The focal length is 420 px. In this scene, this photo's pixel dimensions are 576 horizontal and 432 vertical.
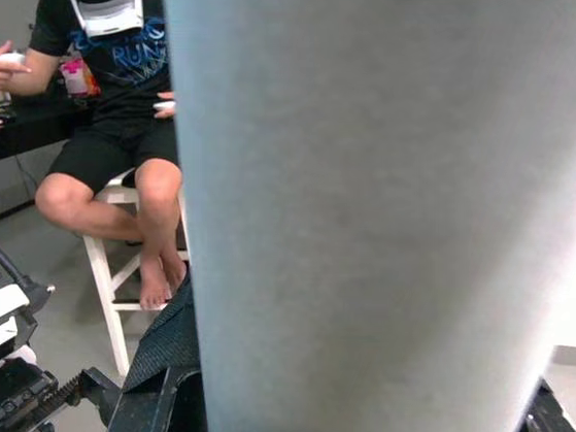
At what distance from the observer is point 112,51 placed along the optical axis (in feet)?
3.455

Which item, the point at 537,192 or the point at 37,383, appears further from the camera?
the point at 37,383

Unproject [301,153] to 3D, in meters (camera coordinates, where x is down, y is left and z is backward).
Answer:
(-0.009, -0.002, -0.058)

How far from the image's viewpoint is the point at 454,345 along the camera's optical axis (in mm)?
64

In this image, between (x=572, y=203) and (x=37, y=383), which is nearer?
(x=572, y=203)

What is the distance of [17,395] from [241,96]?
273 millimetres

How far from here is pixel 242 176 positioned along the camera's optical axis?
60 millimetres

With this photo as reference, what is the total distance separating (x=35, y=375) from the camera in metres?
0.254

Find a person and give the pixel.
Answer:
(119, 112)

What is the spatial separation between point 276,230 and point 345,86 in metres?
0.023

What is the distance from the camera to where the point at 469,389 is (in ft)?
0.218

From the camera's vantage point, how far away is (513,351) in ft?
0.216

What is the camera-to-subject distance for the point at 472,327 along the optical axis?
6.3 centimetres

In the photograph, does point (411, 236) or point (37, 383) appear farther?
point (37, 383)

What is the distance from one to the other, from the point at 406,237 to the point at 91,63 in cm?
124.2

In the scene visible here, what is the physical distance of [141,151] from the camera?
1.103 m

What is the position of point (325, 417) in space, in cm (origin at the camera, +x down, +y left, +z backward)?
(3.1, -0.6, -6.5)
